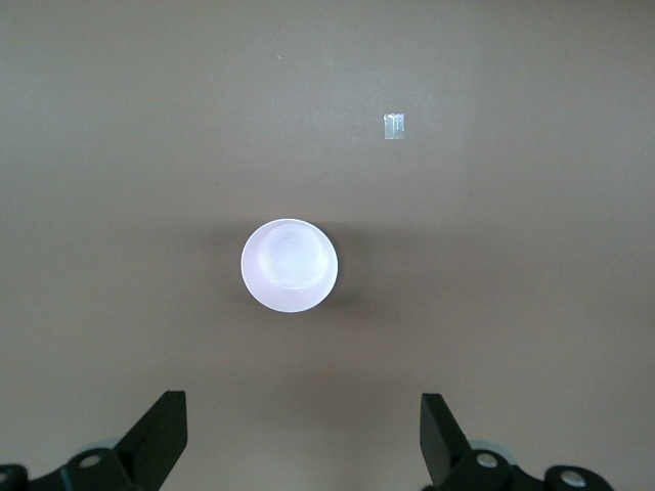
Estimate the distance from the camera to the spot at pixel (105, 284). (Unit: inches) 21.7 in
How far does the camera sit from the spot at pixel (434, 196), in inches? 20.1 in
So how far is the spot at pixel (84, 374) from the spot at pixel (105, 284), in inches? 6.0 in
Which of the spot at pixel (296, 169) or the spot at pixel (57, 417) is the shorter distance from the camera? the spot at pixel (296, 169)
